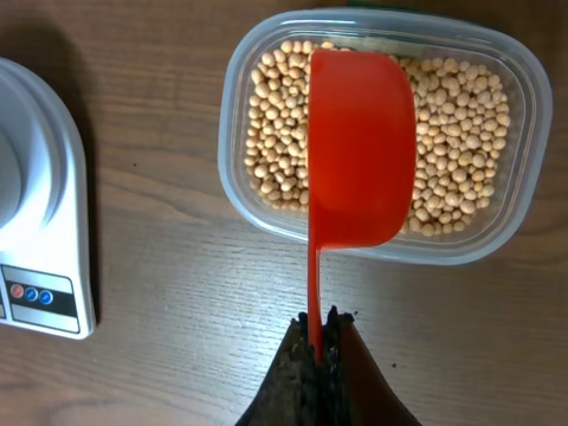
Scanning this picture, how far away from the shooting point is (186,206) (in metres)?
0.299

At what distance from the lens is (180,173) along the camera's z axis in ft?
0.966

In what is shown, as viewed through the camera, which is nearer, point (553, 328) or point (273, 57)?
point (273, 57)

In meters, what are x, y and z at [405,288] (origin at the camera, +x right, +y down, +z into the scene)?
(0.088, 0.055, 0.274)

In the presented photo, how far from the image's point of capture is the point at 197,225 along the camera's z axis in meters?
0.301

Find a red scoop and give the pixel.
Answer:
(361, 148)

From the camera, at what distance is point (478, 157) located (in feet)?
0.647

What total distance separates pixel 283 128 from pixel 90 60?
17.6 cm

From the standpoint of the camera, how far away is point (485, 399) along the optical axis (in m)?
0.276

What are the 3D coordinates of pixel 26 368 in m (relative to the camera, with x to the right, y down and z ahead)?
(-0.242, 0.147, 0.378)

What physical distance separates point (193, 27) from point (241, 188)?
0.438 feet

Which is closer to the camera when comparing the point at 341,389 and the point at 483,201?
the point at 341,389

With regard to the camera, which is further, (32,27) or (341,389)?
(32,27)

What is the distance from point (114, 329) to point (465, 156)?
1.023ft

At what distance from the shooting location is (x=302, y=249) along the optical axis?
286 mm

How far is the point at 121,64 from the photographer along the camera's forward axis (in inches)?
11.29

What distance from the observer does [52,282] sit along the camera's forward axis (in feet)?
1.052

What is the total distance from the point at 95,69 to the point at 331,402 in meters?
0.306
